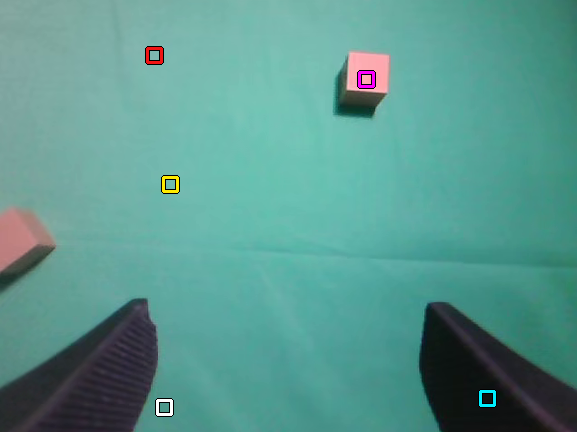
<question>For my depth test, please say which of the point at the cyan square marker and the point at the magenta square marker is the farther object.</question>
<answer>That's the point at the magenta square marker.</answer>
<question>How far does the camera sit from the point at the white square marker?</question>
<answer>The point at the white square marker sits about 31.5 cm away.</answer>
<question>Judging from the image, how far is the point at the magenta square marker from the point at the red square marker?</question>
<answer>Best guess: 16.3 cm.</answer>
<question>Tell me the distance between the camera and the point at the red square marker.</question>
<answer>The camera is 34.2 cm from the point at the red square marker.</answer>
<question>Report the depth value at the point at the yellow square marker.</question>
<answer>Roughly 33.1 cm.</answer>
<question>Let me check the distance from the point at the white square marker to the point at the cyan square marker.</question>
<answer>That's roughly 28.2 cm.</answer>
